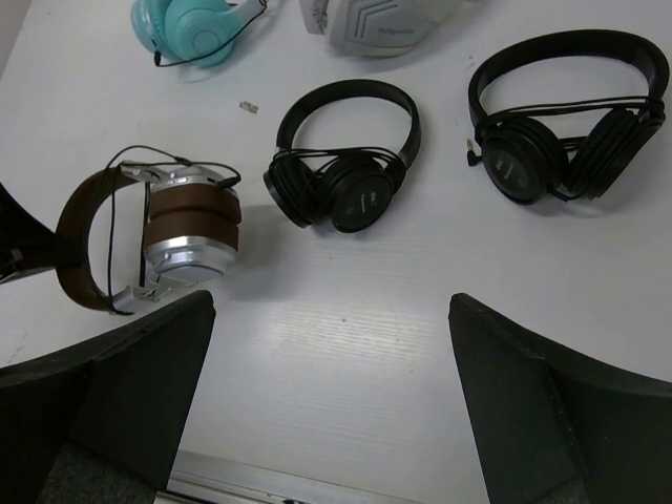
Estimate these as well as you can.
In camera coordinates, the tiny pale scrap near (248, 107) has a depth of 49.8 centimetres.
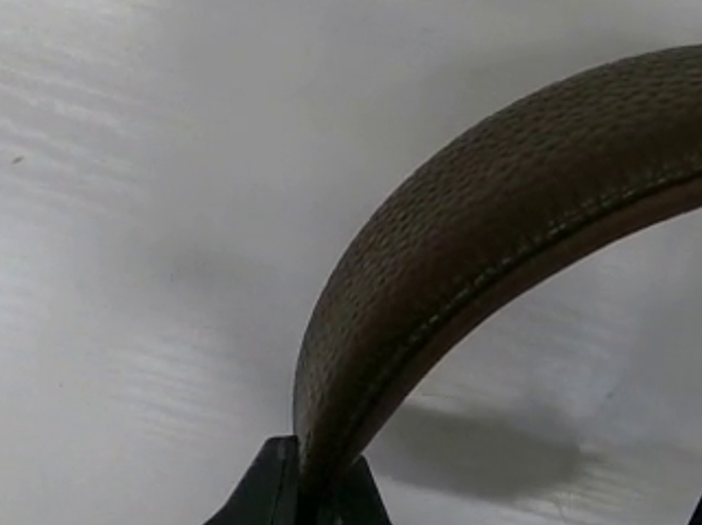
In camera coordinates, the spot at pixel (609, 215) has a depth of 10.0 centimetres.
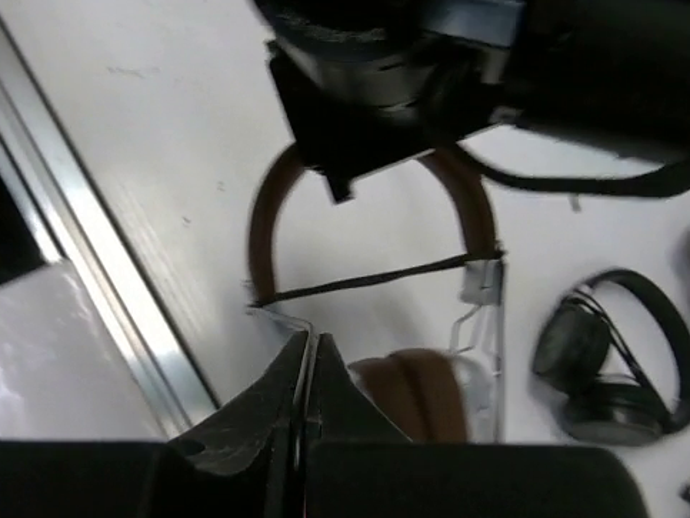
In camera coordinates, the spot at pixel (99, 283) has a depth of 39.7 centimetres.
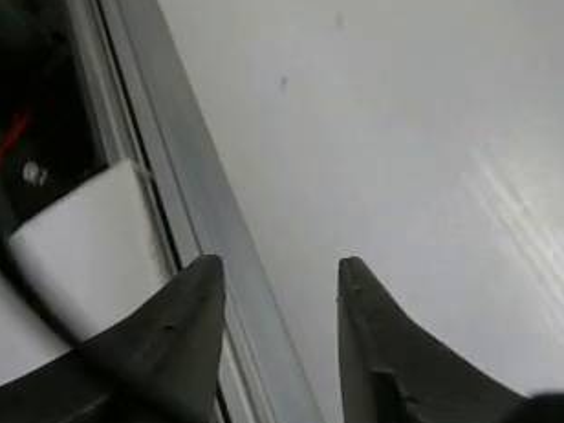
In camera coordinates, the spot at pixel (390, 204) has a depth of 29.3 centimetres.
